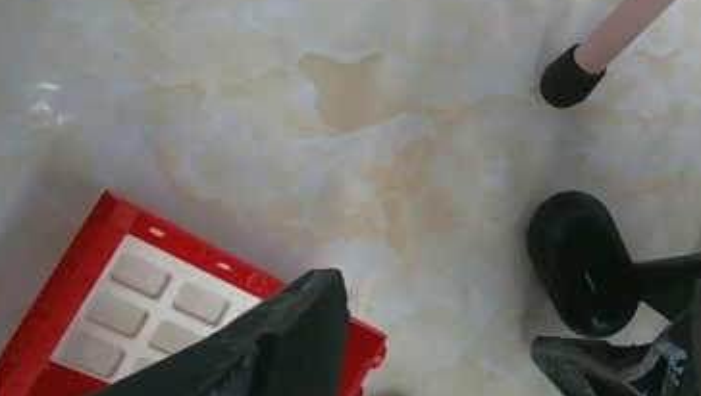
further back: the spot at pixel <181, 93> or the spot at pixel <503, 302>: The spot at pixel <503, 302>.
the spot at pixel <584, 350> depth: 30.3 centimeters.
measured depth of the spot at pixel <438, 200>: 32.3 centimeters.
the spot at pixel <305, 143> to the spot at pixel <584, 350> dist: 12.8 centimeters.
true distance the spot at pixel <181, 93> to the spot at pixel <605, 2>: 17.9 centimeters.
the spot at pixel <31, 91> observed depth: 26.8 centimeters.
